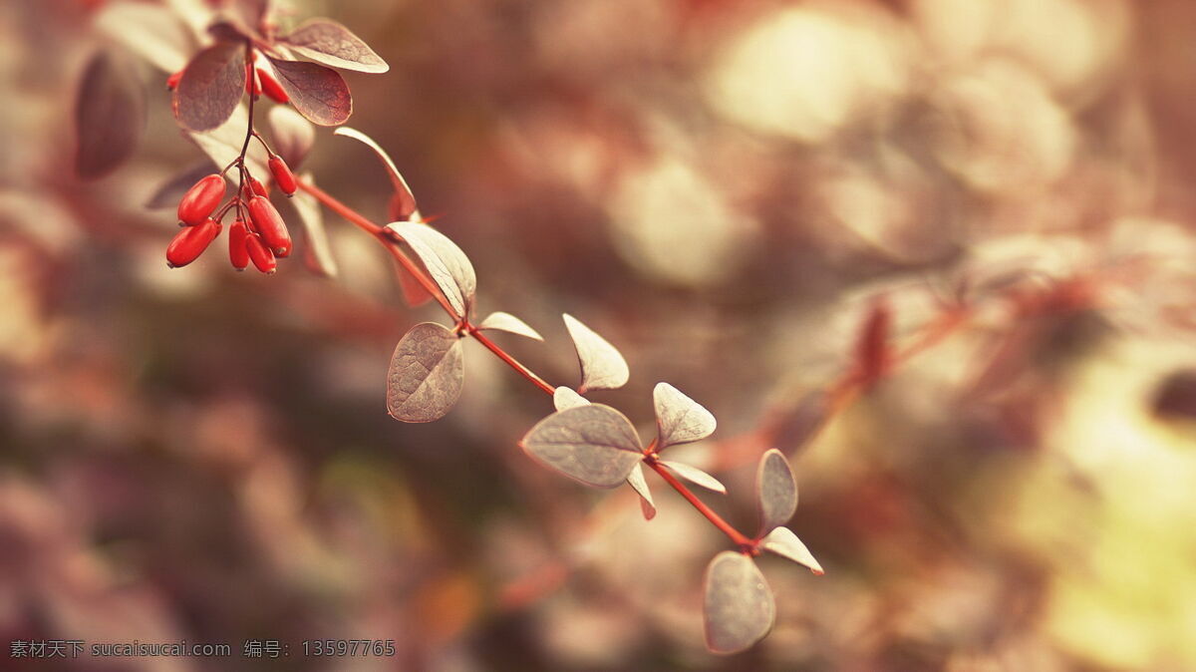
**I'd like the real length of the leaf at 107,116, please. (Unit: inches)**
I make the leaf at 107,116 about 1.0 in.

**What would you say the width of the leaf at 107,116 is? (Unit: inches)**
The leaf at 107,116: about 0.6 in.

